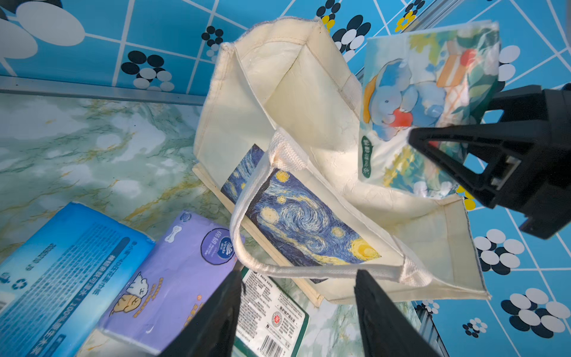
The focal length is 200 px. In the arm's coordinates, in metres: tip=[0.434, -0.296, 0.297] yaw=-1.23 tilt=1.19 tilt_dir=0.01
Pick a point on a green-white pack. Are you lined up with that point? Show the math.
Green-white pack: at (427, 101)
Spot straight below the gripper: (182, 301)
Error right in the image ~ 0.087 m
Error up in the image ~ 0.124 m
Image right, in the arm's axes = (cos(yaw), sin(yaw)) = (cos(-1.23), sin(-1.23)) = (0.334, -0.942)
Image up, in the arm's axes = (-sin(yaw), cos(yaw)) = (0.942, 0.334)
Move = error right * image right + error up * image up = 0.087 * (0.334, -0.942) + 0.124 * (0.942, 0.334) = (0.146, -0.041) m
New position = tip + move = (0.434, -0.296) + (0.146, -0.041) = (0.580, -0.337) m
Distance to move = sqrt(0.146**2 + (-0.041)**2) = 0.152 m
Lined up (within 0.02 m)? 0.152 >= 0.02, so no
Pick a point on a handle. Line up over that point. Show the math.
Handle: at (247, 197)
Spot straight below the gripper: (182, 301)
Error right in the image ~ 0.005 m
Error up in the image ~ 0.074 m
Image right, in the arm's axes = (cos(yaw), sin(yaw)) = (cos(-1.23), sin(-1.23)) = (0.334, -0.942)
Image up, in the arm's axes = (-sin(yaw), cos(yaw)) = (0.942, 0.334)
Move = error right * image right + error up * image up = 0.005 * (0.334, -0.942) + 0.074 * (0.942, 0.334) = (0.071, 0.020) m
New position = tip + move = (0.434, -0.296) + (0.071, 0.020) = (0.505, -0.276) m
Distance to move = sqrt(0.071**2 + 0.020**2) = 0.074 m
Lined up already (within 0.02 m)? 0.074 >= 0.02, so no
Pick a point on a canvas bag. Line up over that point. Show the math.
Canvas bag: at (277, 31)
Spot straight below the gripper: (182, 301)
Error right in the image ~ -0.019 m (measured parallel to the ground, though from here the point appears right of the landing spot)
Error up in the image ~ 0.223 m
Image right, in the arm's axes = (cos(yaw), sin(yaw)) = (cos(-1.23), sin(-1.23)) = (0.334, -0.942)
Image up, in the arm's axes = (-sin(yaw), cos(yaw)) = (0.942, 0.334)
Move = error right * image right + error up * image up = -0.019 * (0.334, -0.942) + 0.223 * (0.942, 0.334) = (0.204, 0.092) m
New position = tip + move = (0.434, -0.296) + (0.204, 0.092) = (0.638, -0.204) m
Distance to move = sqrt(0.204**2 + 0.092**2) = 0.224 m
Lined up already (within 0.02 m)? 0.224 >= 0.02, so no
